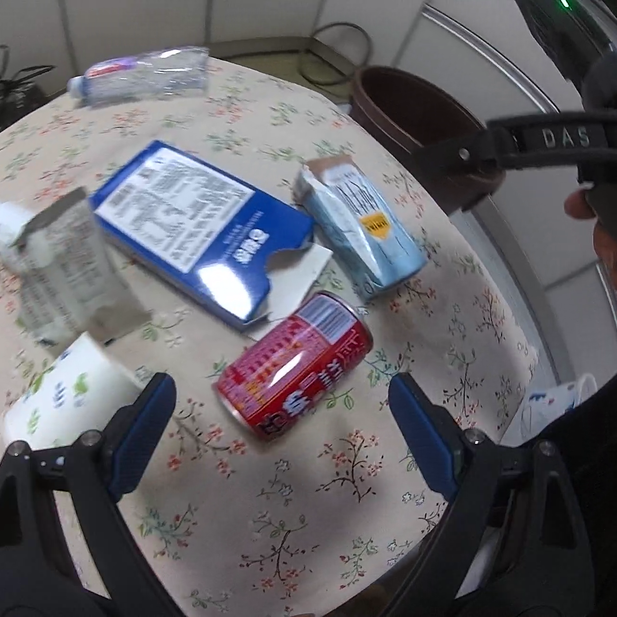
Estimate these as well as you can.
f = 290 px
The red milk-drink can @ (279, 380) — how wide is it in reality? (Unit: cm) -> About 4cm.
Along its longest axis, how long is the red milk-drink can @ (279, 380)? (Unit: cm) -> Around 8cm, longest side.
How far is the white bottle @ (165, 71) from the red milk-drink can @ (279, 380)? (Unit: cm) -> Around 38cm, point to point.
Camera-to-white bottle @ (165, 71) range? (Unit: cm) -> Looks like 26cm.
